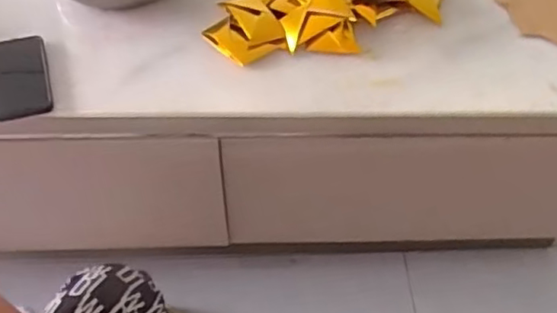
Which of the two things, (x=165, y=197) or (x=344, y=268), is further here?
(x=344, y=268)

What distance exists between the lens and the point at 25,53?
90.7 cm

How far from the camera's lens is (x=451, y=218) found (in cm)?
101.8

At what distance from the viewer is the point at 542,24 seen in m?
1.110

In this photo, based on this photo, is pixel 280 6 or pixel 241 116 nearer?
pixel 241 116

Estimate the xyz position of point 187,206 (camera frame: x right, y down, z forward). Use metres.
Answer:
(-0.149, 0.084, 1.009)

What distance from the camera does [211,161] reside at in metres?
0.929

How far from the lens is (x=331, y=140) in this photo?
88.7 cm

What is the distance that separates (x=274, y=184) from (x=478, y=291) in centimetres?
51.3

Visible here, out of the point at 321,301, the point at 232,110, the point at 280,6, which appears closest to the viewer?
the point at 232,110

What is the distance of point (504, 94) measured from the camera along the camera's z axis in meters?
0.856

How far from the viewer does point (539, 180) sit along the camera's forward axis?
94.6cm

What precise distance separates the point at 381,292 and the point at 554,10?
2.015 ft

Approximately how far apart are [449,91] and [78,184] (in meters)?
0.585

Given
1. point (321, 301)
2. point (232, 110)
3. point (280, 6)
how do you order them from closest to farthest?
point (232, 110) < point (280, 6) < point (321, 301)

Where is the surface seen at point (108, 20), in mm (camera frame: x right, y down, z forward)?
(-277, -221, 1031)

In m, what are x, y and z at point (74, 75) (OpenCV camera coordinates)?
(-0.293, -0.115, 0.904)

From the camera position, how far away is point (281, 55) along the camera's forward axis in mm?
917

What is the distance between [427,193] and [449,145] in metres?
0.106

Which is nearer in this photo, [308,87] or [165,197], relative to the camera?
[308,87]

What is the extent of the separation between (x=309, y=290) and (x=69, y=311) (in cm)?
65.0

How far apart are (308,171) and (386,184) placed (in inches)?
5.04

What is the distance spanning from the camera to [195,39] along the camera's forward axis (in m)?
0.946
